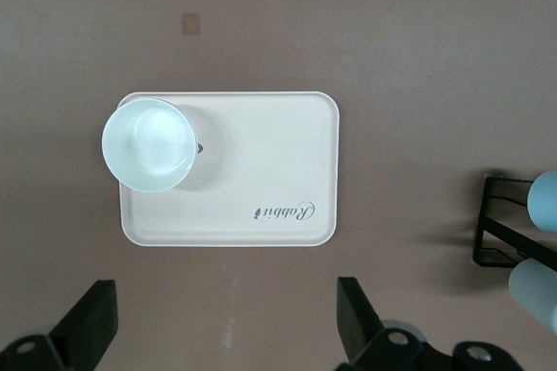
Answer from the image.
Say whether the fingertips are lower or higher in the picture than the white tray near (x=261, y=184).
lower
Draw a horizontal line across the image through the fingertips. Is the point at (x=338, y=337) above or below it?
below
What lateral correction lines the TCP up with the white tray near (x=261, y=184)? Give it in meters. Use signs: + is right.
0.022
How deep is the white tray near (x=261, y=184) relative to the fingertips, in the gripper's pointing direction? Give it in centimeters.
36.3
